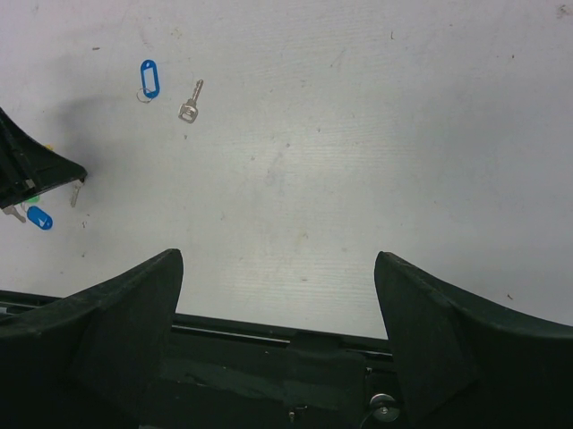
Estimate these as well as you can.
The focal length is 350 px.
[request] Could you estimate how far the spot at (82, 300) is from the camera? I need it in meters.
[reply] The spot at (82, 300) sits 0.089m from the camera.
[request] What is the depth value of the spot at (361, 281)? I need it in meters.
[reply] From the lens, the spot at (361, 281) is about 0.373m away.
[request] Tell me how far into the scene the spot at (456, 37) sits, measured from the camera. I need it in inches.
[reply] The spot at (456, 37) lies at roughly 13.1in from the camera.
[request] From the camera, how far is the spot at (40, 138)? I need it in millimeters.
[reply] From where the picture was taken, the spot at (40, 138) is about 502mm away.
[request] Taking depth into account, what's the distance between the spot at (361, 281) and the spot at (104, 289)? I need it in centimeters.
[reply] Going straight from the spot at (361, 281) to the spot at (104, 289) covers 30.9cm.
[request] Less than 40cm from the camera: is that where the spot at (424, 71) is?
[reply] Yep.
